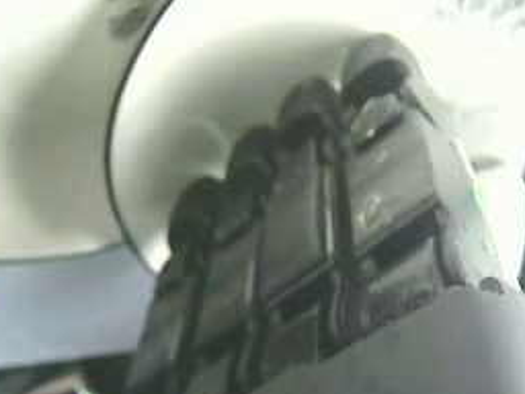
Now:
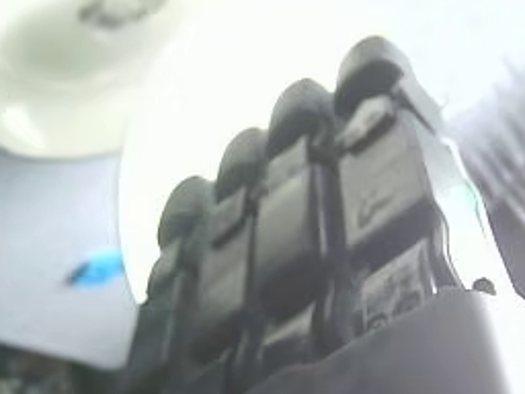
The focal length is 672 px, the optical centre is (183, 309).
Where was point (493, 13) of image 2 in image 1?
out of view
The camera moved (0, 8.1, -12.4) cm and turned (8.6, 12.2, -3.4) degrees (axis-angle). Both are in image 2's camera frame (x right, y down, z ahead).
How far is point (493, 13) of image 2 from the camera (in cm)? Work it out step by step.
Same point in image 1: out of view, so can't triangulate
Depth ≈ 47.6 cm
